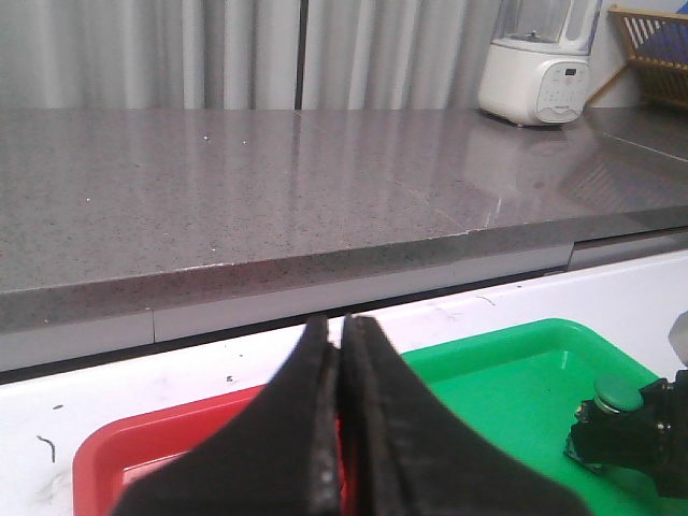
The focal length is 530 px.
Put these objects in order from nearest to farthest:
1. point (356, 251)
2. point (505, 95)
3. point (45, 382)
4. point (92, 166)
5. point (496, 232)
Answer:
point (45, 382), point (356, 251), point (496, 232), point (92, 166), point (505, 95)

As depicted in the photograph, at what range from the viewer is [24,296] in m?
0.456

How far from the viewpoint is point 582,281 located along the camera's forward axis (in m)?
0.746

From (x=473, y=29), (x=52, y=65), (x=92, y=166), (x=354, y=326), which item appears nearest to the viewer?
(x=354, y=326)

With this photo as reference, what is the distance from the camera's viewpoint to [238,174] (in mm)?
765

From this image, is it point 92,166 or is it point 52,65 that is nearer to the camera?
point 92,166

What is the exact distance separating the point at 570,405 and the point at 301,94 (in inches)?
36.17

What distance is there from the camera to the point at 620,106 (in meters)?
1.629

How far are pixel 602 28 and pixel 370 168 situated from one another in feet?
3.462

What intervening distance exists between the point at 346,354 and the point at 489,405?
43.8cm

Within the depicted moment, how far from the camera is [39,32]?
3.031 ft

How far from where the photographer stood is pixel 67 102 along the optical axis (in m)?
1.004

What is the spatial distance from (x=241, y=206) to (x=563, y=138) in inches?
31.60

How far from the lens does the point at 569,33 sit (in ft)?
3.884

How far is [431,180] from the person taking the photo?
0.819 m

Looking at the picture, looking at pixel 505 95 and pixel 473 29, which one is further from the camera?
pixel 473 29

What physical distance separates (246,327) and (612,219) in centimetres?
53.1

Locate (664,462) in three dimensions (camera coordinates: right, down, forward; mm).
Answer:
(231, 165, 383)

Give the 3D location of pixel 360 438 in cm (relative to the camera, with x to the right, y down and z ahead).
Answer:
(0.3, 3.3, 8.5)

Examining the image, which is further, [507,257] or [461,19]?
[461,19]

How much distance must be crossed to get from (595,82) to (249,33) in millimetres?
1048

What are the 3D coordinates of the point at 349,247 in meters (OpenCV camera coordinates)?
(0.006, 0.015, 0.585)

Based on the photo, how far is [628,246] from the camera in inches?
31.93
